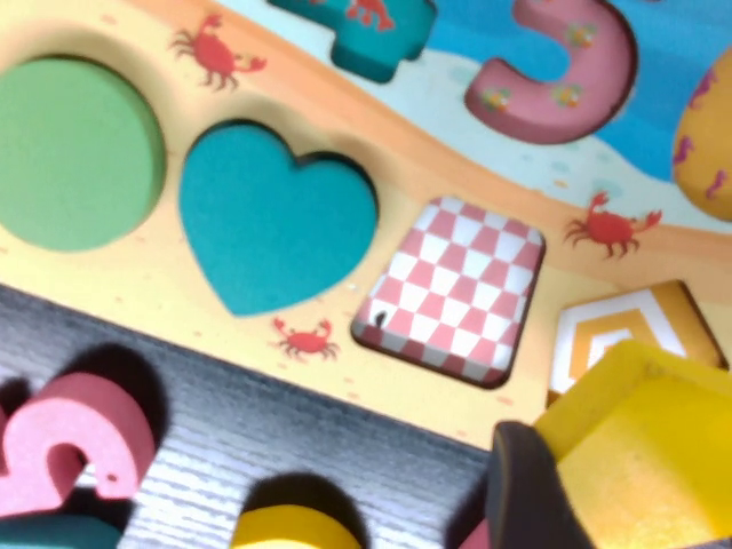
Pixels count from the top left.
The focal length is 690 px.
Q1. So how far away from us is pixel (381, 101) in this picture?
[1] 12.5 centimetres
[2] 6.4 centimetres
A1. 1

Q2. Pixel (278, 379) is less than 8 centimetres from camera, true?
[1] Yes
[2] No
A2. 2

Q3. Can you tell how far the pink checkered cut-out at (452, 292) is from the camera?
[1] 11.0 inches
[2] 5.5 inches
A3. 2

